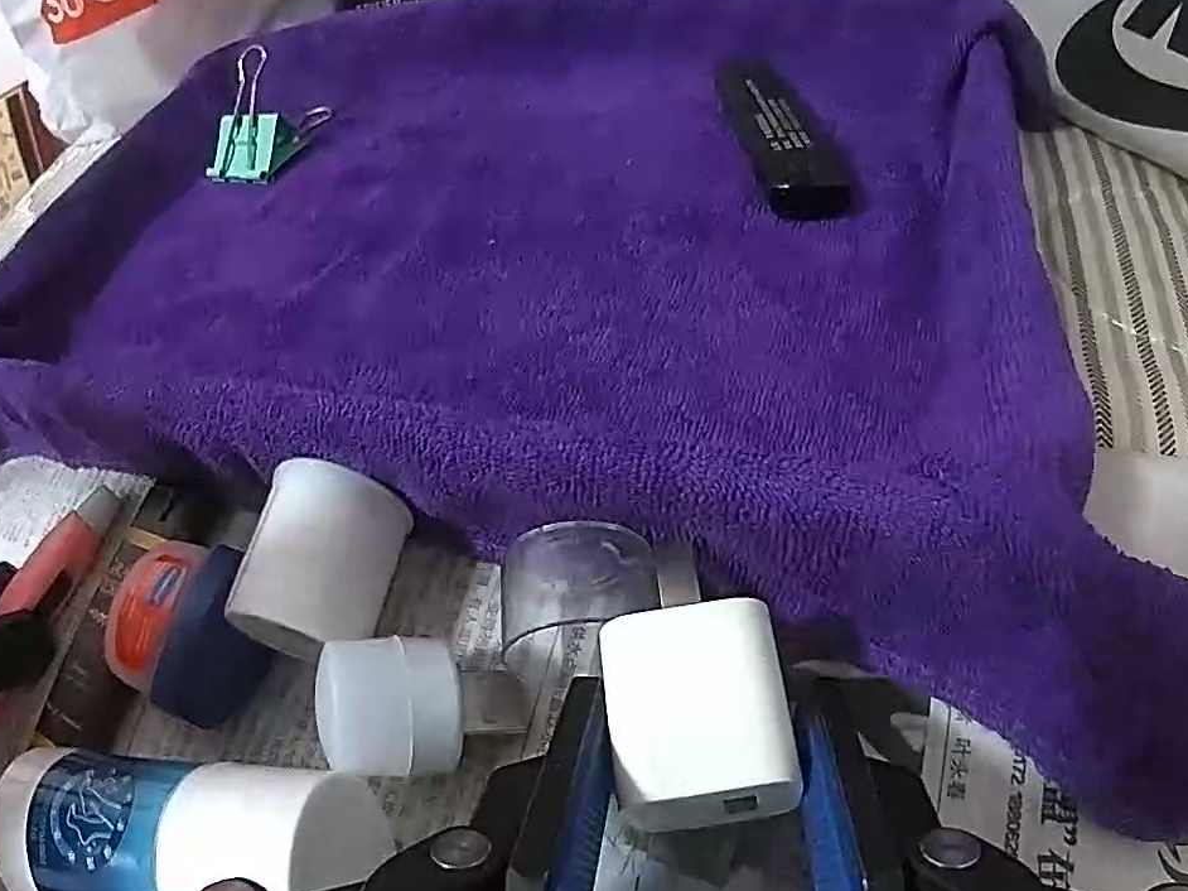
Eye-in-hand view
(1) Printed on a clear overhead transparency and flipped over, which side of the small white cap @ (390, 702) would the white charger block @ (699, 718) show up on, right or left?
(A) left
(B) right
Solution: (A) left
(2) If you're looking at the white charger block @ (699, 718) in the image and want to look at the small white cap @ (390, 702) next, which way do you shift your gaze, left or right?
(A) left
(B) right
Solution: (A) left
